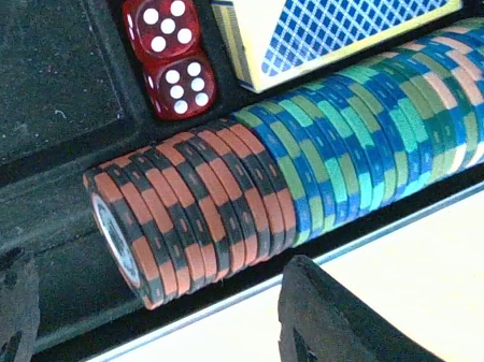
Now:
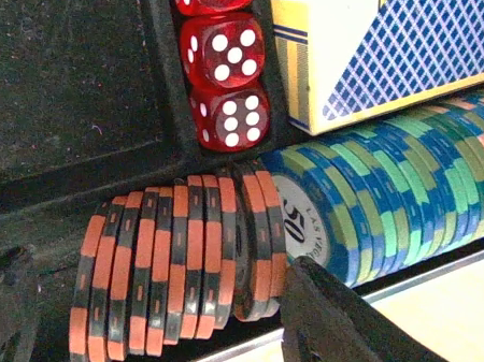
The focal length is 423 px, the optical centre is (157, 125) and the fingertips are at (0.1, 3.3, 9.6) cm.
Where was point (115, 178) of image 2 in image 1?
[77, 155]
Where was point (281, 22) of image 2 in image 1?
out of view
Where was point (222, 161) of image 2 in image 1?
[177, 128]
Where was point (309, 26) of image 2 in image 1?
out of view
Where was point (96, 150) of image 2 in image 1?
[62, 134]
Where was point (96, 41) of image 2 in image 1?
[45, 32]
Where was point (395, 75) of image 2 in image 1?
[332, 25]
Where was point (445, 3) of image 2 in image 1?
out of view
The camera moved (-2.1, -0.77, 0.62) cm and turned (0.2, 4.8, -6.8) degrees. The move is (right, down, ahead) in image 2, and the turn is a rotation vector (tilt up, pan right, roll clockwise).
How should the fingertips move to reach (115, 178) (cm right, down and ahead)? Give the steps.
Same point in image 1: (77, 155)
Lens distortion: small
Without the rotation = (77, 155) rotated by (-0.2, -4.8, 6.8) degrees = (37, 145)
Shift in x = 37 - 115 = -78 px
Pixels from centre = 37 - 157 = -120 px
Depth = (focal length * move right - pixels from centre * move ahead) / shift = (423 * (-2.1) - (-120) * 0.62) / (-78) = (-888.3 - (-74.4)) / (-78) = -813.9 / (-78) = 10.4 cm
Right of the camera = (x - centre x) * depth / focal length = (115 - 157) * 10.4 / 423 = -1.0 cm
Down from the camera = (y - centre y) * depth / focal length = (178 - 125) * 10.4 / 423 = 1.3 cm
From the fingertips = (right, down, depth) - fingertips = (-1.0, 1.3, 10.4) - (0.1, 3.3, 9.6) = (-1.1, -2.0, 0.8) cm
If I closed now, would that point be between the fingertips? no
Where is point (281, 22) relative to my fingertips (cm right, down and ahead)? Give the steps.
Same point in image 1: out of view, so can't triangulate
Depth by eye ~ 10.1 cm
Right of the camera = (x - centre x) * depth / focal length = (281 - 157) * 10.1 / 423 = 3.0 cm
Down from the camera = (y - centre y) * depth / focal length = (22 - 125) * 10.1 / 423 = -2.5 cm
From the fingertips = (right, down, depth) - fingertips = (3.0, -2.5, 10.1) - (0.1, 3.3, 9.6) = (2.9, -5.8, 0.5) cm
If I closed now, would that point be between the fingertips? no
